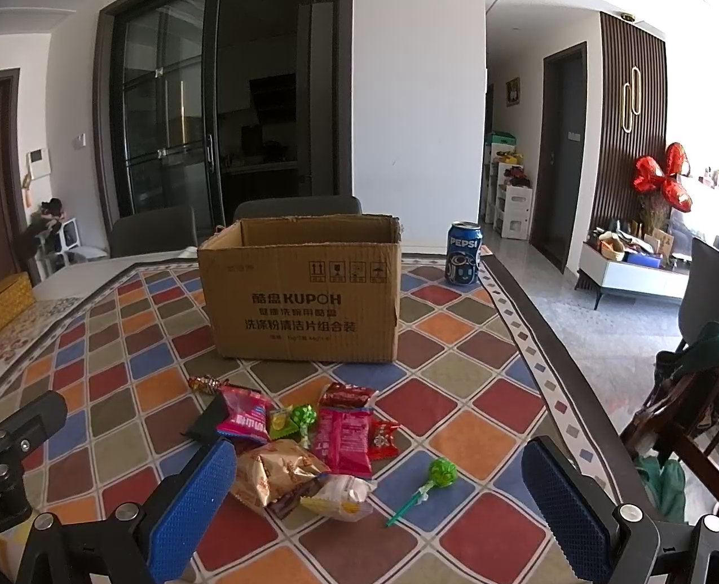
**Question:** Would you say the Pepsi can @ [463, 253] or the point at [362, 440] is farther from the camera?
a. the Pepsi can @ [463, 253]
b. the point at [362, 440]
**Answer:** a

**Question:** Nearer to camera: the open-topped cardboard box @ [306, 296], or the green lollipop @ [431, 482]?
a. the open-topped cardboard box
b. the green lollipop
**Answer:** b

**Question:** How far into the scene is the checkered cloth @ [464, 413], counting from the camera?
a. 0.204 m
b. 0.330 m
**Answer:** b

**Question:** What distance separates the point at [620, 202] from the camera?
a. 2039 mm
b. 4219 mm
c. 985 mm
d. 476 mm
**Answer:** a

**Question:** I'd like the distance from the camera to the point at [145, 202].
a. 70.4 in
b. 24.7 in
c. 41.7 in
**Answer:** a

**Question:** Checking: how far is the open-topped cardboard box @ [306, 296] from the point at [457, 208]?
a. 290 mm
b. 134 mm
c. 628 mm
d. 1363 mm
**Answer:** d

